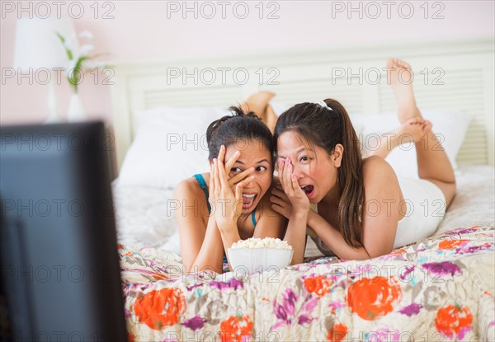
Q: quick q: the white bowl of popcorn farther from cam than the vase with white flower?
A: no
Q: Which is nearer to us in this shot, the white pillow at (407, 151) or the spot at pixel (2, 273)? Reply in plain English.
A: The white pillow at (407, 151) and the spot at pixel (2, 273) differ in depth, and the closer of them is the spot at pixel (2, 273).
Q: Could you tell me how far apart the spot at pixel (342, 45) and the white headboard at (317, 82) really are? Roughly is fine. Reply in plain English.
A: A straight line from the spot at pixel (342, 45) to the white headboard at (317, 82) would be 20 cm long.
